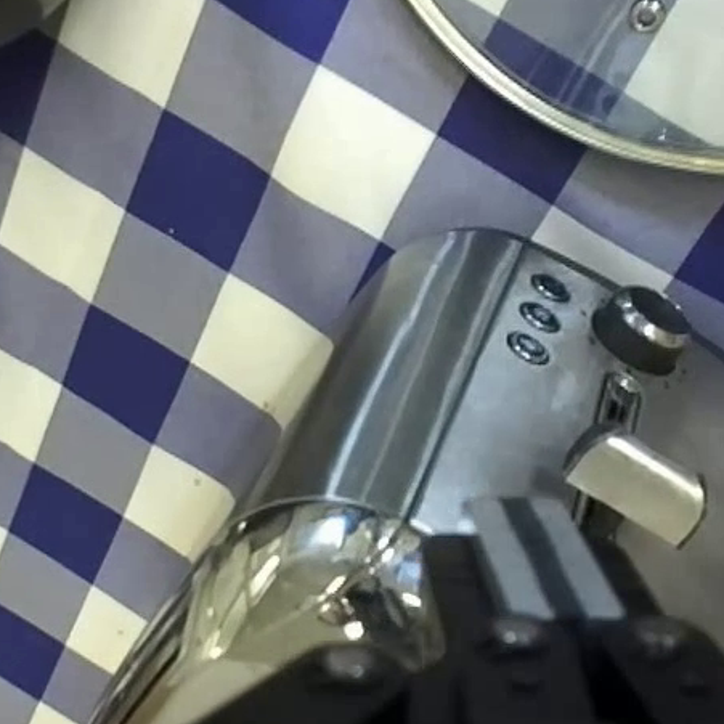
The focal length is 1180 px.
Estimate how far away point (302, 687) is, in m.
0.116
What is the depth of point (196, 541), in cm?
49.0
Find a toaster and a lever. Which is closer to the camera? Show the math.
Toaster: pixel (455, 414), depth ≈ 29.1 cm
Lever: pixel (638, 484), depth ≈ 25.0 cm
Depths: 25.0 < 29.1
Closer to the camera: lever
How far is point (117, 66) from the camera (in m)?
0.404
